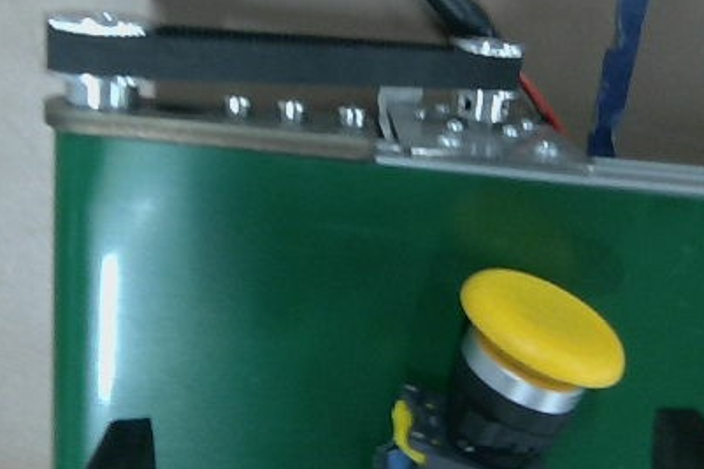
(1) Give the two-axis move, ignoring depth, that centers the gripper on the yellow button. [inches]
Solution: right 1.5 inches; up 0.4 inches
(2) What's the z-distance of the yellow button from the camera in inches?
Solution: 7.5 inches
